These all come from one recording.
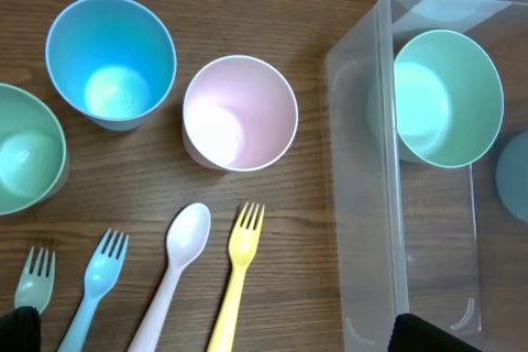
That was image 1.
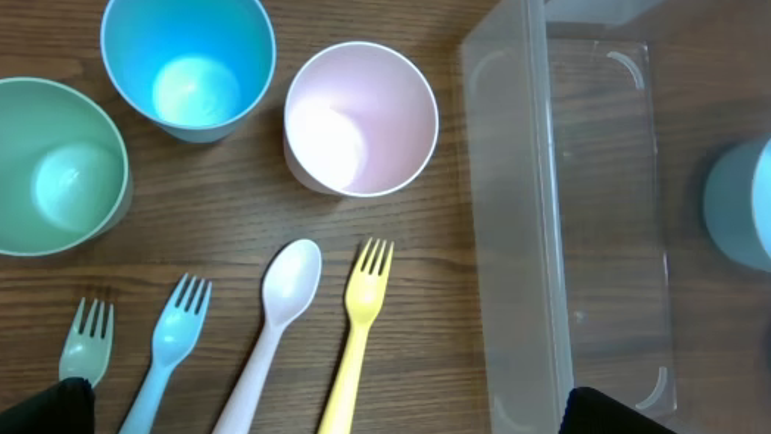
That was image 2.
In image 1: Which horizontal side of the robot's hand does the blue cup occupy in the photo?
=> left
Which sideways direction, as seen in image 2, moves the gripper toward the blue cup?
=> left
